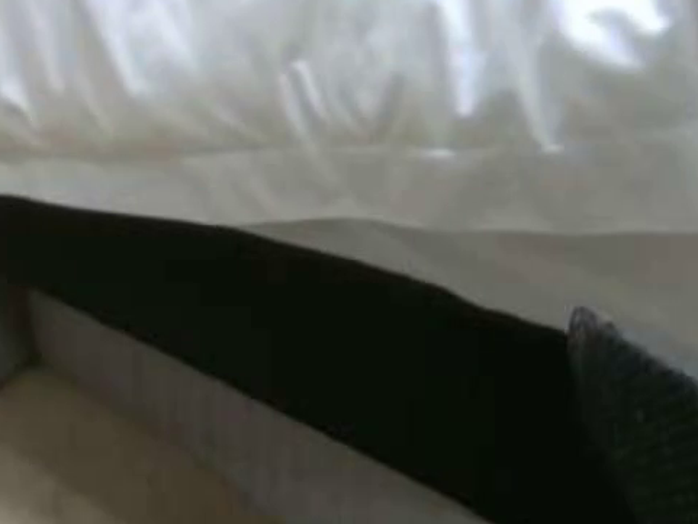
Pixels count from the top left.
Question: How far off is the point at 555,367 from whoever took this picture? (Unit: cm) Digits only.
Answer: 47.5

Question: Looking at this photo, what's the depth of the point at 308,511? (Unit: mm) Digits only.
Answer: 706

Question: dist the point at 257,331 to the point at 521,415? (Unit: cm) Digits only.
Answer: 22.3

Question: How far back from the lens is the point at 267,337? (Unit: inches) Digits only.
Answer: 23.6

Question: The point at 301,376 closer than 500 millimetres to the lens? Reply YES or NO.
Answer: NO.

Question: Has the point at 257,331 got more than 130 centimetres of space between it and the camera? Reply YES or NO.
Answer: NO.

